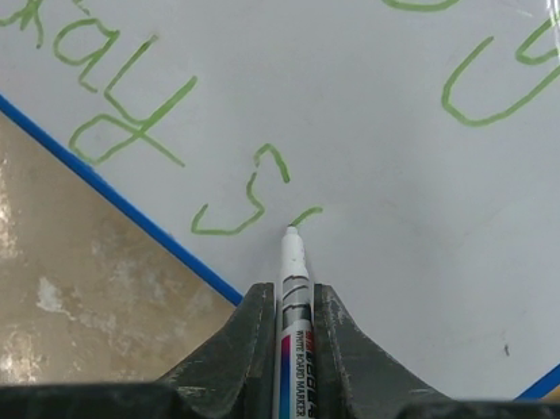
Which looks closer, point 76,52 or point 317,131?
point 317,131

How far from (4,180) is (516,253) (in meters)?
0.330

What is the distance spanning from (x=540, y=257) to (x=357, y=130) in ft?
0.232

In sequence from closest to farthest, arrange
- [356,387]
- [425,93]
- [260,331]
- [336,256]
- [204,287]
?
[356,387] → [260,331] → [425,93] → [336,256] → [204,287]

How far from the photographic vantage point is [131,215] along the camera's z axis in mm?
206

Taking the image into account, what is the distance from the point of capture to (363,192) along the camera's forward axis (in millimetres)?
177

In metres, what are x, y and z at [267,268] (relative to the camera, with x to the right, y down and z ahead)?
(-0.005, 0.022, 0.194)

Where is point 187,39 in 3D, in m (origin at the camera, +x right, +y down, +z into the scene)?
(-0.031, -0.057, 0.183)

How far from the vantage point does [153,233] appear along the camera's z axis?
8.07 inches

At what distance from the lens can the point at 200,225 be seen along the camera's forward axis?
0.648ft

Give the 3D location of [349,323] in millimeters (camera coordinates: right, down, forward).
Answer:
(15, 25, 113)

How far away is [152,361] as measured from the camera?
13.94 inches

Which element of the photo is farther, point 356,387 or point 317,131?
point 317,131

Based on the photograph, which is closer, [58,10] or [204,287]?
[58,10]

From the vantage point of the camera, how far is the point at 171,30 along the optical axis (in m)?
0.184

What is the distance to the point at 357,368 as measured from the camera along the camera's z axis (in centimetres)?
8.8

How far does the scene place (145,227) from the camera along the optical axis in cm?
20.5

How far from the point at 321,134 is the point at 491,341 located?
90mm

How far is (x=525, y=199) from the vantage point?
16.2cm

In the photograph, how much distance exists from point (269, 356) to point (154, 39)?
0.127 m

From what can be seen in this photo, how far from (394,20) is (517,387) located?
128 millimetres

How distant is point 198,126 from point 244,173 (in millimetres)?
23

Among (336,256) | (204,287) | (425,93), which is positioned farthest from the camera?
(204,287)
